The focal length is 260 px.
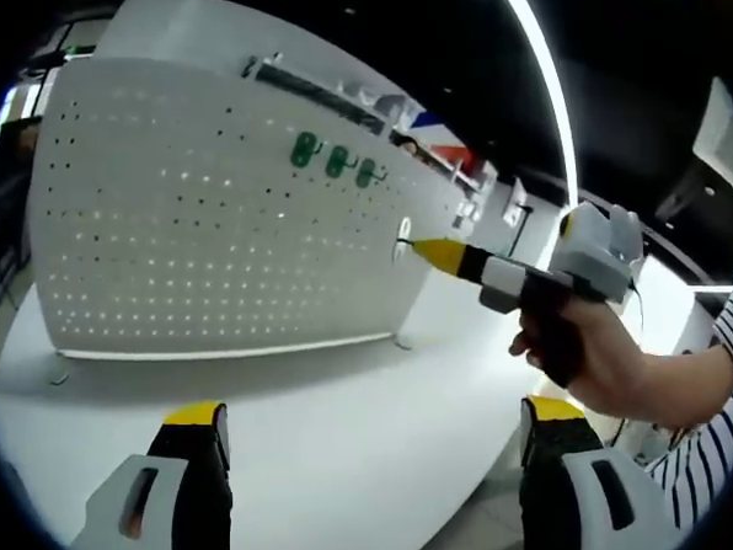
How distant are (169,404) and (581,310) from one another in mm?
433

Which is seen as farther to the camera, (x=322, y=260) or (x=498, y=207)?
(x=498, y=207)

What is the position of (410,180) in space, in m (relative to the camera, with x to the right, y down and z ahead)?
(0.071, -0.157, 0.409)

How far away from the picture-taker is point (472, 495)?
25.0cm

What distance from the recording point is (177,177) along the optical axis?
0.207 metres

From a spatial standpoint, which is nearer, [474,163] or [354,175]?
[354,175]

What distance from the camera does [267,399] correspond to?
317 millimetres

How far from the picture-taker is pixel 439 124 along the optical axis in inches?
141.23

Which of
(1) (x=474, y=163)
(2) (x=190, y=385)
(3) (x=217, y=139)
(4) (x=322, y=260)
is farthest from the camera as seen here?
(1) (x=474, y=163)

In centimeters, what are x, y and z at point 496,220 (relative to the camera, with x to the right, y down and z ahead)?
(261.8, -111.0, 476.6)

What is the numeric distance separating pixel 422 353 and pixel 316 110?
537 millimetres

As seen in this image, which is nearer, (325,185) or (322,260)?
(325,185)

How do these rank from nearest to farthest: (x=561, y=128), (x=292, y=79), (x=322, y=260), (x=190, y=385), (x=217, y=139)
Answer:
(x=217, y=139) < (x=190, y=385) < (x=322, y=260) < (x=292, y=79) < (x=561, y=128)

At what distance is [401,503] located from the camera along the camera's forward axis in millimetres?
225

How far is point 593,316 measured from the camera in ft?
0.437

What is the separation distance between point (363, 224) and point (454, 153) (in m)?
4.468

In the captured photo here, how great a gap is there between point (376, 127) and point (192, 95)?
9.860ft

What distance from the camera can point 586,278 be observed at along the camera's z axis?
5.52 inches

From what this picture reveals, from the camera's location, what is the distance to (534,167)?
3.769 metres

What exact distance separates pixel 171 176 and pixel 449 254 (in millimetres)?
280

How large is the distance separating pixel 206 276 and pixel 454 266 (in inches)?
11.04

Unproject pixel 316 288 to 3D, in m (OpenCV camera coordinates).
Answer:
(-0.078, 0.021, 0.403)

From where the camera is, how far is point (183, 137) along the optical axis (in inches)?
7.48
